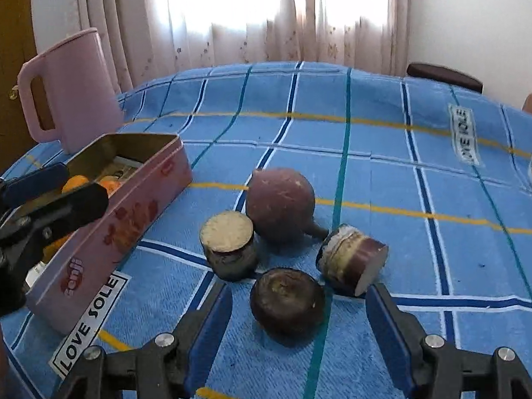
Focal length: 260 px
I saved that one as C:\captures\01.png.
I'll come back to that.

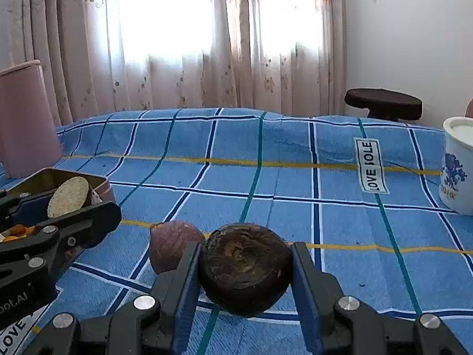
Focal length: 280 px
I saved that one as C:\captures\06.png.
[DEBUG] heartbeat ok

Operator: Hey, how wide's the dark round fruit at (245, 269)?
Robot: around 3.8 centimetres
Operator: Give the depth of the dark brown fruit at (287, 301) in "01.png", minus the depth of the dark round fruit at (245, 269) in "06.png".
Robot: 2.2 centimetres
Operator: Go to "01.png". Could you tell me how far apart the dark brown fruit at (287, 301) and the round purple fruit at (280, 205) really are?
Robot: around 5.5 centimetres
